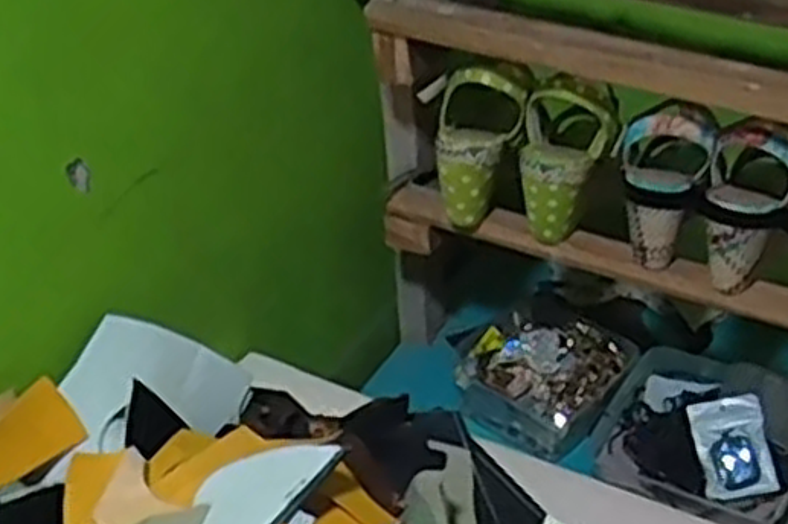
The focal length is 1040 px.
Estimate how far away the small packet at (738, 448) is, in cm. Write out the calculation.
Opposite edges: (720, 397), (745, 501)
Actual size across the line of sight ≈ 10.5 cm
Apparent size = sqrt((745 - 720)^2 + (501 - 397)^2) = 107 px
Distance from the camera = focal length * actual size / apparent size = 1040 * 10.5 / 107 = 102.1 cm
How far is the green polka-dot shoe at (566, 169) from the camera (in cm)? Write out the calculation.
Opposite edges: (585, 81), (533, 237)
Actual size across the line of sight ≈ 14.8 cm
Apparent size = sqrt((585 - 533)^2 + (237 - 81)^2) = 164 px
Distance from the camera = focal length * actual size / apparent size = 1040 * 14.8 / 164 = 93.9 cm
